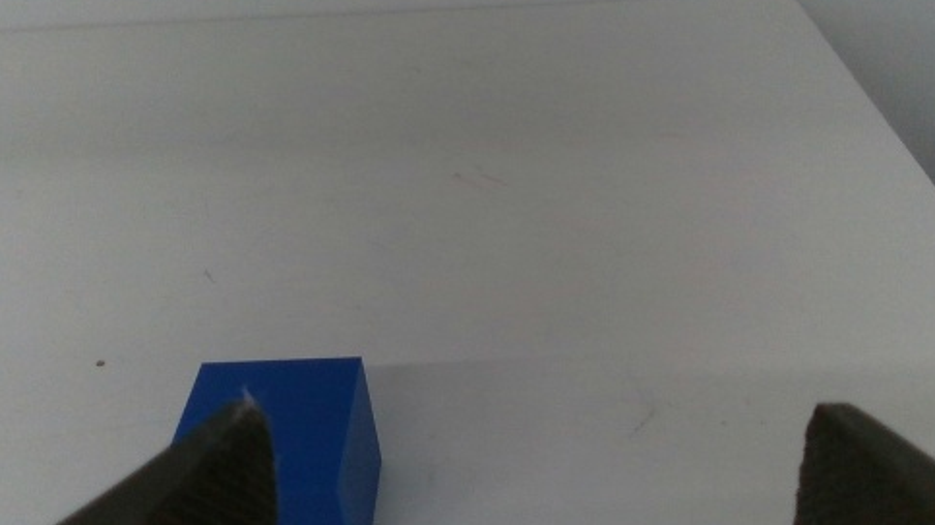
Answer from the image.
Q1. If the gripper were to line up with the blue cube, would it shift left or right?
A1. left

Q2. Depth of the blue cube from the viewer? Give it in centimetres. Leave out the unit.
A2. 27.0

